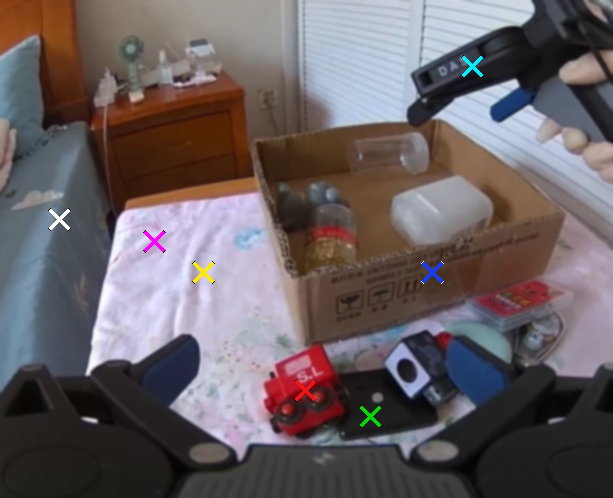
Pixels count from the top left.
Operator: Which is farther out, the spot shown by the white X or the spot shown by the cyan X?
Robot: spot shown by the white X
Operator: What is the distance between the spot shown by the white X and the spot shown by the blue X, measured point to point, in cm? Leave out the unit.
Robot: 68.0
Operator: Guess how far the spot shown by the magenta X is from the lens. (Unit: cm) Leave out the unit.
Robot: 40.8
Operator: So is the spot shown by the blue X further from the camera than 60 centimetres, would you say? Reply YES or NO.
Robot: NO
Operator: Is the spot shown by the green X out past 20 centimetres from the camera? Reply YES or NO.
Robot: YES
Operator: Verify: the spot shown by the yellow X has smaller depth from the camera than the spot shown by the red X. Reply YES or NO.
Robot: NO
